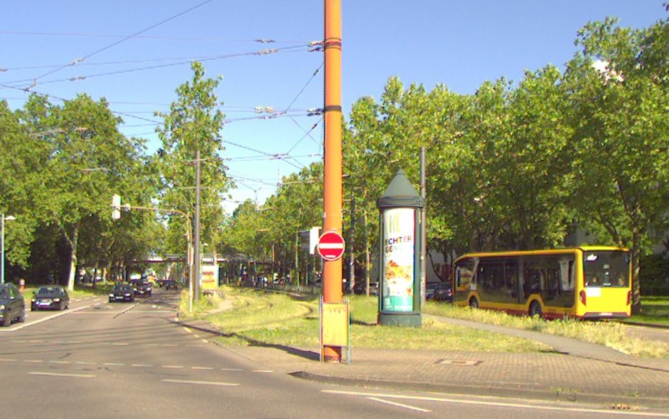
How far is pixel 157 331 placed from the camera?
23.8 m

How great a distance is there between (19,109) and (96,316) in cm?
5198

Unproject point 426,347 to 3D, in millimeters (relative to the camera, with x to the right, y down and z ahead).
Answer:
(2141, 3153, 18394)

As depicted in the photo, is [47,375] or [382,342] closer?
[47,375]

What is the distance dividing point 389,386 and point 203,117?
33.5 metres

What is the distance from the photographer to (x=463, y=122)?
51243 mm

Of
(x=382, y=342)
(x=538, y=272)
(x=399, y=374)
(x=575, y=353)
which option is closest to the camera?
(x=399, y=374)

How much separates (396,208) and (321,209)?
50.6 m

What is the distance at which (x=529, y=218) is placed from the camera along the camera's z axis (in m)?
50.7

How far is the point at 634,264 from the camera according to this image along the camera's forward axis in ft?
222

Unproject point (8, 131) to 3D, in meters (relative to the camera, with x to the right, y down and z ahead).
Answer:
(-32.07, -7.50, 73.34)

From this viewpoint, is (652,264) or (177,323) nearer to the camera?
(177,323)

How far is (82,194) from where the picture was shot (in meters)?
72.0

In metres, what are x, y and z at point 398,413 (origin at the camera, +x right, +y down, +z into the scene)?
(0.79, 2.46, 9.60)

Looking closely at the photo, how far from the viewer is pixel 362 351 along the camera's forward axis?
17676 millimetres

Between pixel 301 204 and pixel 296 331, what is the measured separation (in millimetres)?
50844

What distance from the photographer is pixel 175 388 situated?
36.7 ft

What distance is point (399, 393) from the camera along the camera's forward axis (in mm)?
11580

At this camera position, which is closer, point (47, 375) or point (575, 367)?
point (47, 375)

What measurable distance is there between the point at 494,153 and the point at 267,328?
2168 centimetres

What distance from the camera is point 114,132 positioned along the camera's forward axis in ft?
247

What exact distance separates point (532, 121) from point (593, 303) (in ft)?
34.5

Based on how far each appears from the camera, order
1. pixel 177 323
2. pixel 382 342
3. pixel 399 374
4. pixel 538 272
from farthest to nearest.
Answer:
pixel 538 272
pixel 177 323
pixel 382 342
pixel 399 374
